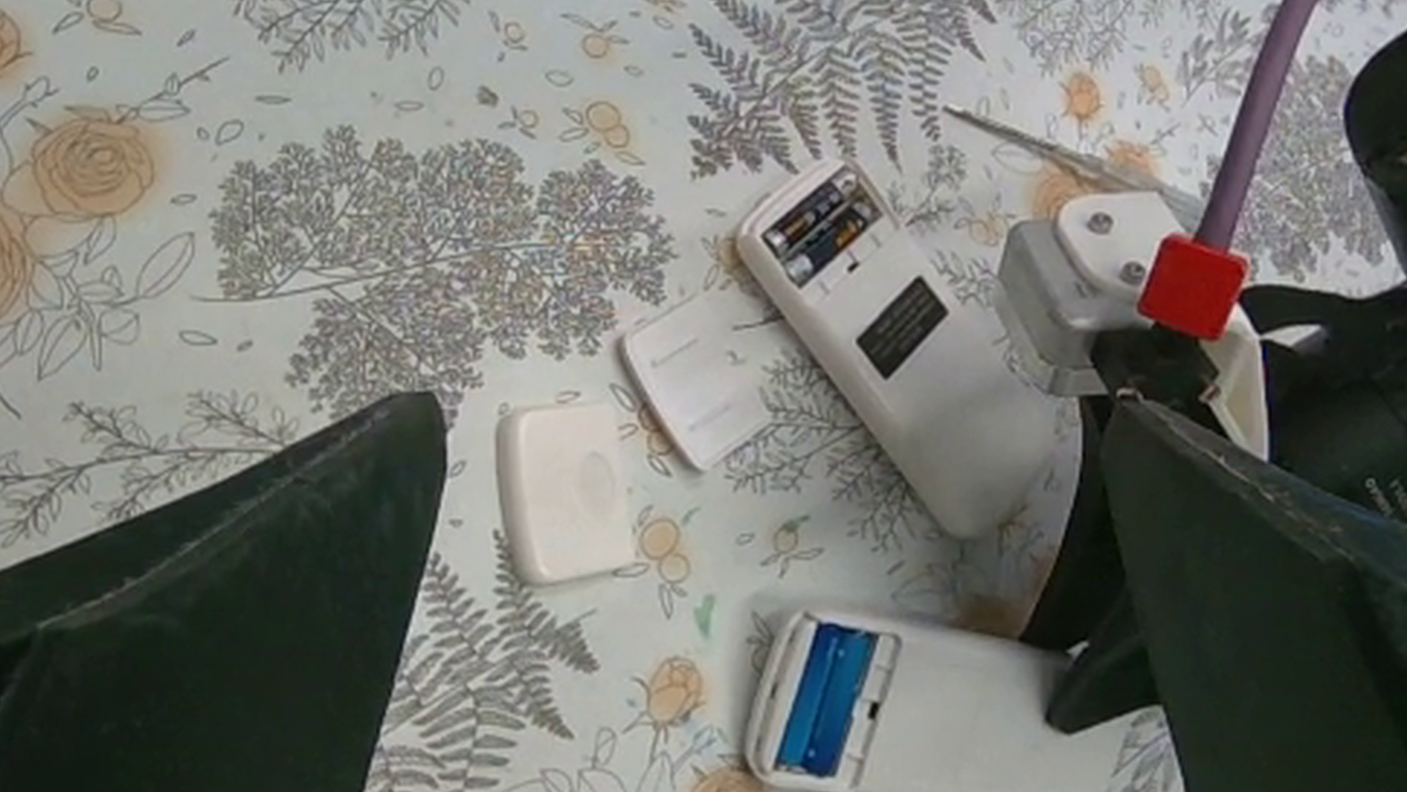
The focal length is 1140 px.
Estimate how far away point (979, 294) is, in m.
0.42
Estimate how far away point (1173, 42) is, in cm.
50.5
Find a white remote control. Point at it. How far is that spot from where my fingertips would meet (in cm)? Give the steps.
Where the fingertips would meet: pixel (776, 427), depth ≈ 14.9 cm
White remote control: pixel (915, 358), depth ≈ 37.8 cm
Ahead = object depth - fingertip depth = 37.8 - 14.9 = 22.9 cm
Right of the fingertips ≈ 4.4 cm
Down from the fingertips ≈ 0.5 cm
Straight-line distance = √(ahead² + right² + down²) = √(22.9² + 4.4² + 0.5²) = 23.3 cm
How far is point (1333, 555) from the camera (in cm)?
9.2
